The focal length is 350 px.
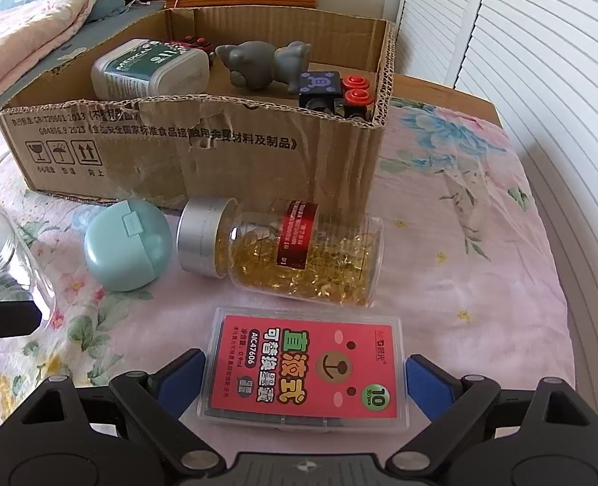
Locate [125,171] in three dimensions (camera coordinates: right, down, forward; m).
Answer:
(-0.100, -0.043, 0.188)

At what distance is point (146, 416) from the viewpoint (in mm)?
67

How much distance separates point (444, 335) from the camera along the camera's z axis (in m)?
0.165

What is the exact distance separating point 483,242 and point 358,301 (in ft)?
0.326

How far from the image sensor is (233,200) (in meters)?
0.166

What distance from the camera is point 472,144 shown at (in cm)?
28.5

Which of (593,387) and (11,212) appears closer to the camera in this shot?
(11,212)

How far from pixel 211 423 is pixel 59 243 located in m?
0.153

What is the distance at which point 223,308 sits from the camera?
0.166 metres

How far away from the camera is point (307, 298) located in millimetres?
170

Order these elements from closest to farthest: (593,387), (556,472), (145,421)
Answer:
(556,472)
(145,421)
(593,387)

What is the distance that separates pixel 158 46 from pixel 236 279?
218mm

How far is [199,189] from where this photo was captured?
18.8 cm

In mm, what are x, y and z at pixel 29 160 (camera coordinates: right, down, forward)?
(-190, -62, 195)

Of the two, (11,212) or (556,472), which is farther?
(11,212)

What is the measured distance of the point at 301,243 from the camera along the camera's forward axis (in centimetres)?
14.8

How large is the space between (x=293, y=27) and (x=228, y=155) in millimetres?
245
